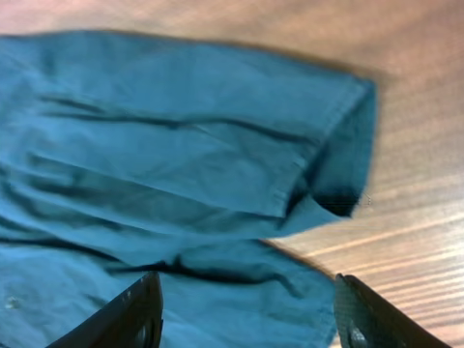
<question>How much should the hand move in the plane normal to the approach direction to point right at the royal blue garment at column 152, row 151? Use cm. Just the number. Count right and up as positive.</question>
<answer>(-10.8, -4.2)</answer>
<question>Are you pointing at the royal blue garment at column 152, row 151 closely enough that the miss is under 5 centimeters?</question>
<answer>no</answer>
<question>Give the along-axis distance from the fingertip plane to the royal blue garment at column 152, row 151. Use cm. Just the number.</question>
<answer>23.0</answer>
